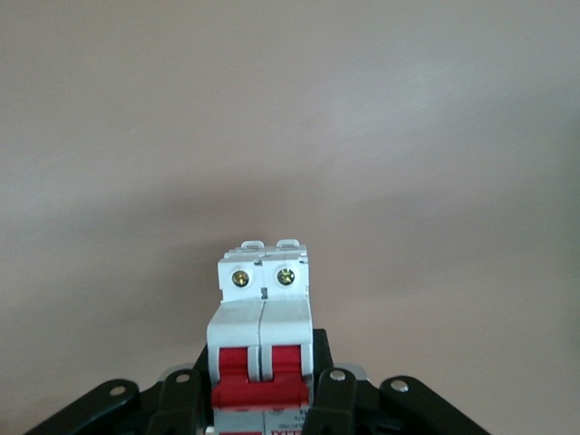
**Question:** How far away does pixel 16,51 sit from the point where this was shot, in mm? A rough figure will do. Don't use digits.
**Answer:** two hundred fifty-one millimetres

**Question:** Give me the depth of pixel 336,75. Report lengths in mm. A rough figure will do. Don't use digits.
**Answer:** two hundred fifty-seven millimetres

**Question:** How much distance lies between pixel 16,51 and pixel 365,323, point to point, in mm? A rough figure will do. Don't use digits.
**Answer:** three hundred thirty-five millimetres

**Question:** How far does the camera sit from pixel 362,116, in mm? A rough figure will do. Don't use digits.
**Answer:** two hundred sixty-two millimetres

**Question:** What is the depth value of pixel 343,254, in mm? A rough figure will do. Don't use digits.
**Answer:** two hundred eighty millimetres

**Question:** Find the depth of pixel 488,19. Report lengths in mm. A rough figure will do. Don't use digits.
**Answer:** two hundred fifty-two millimetres

